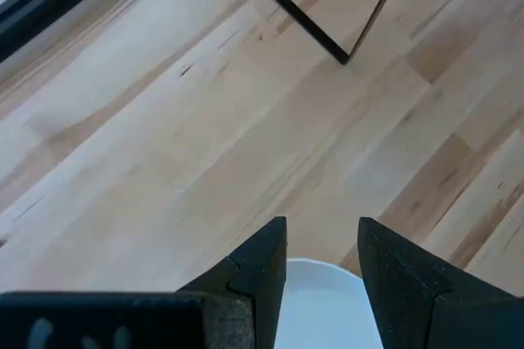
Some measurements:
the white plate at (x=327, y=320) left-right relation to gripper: right
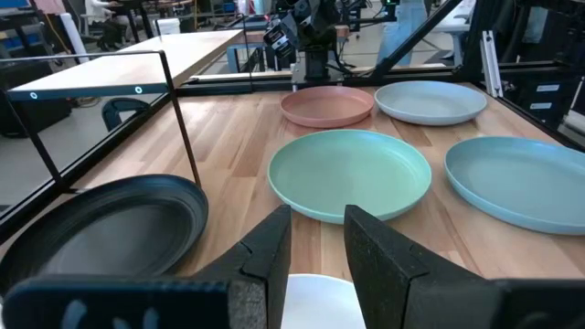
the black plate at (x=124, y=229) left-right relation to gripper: left
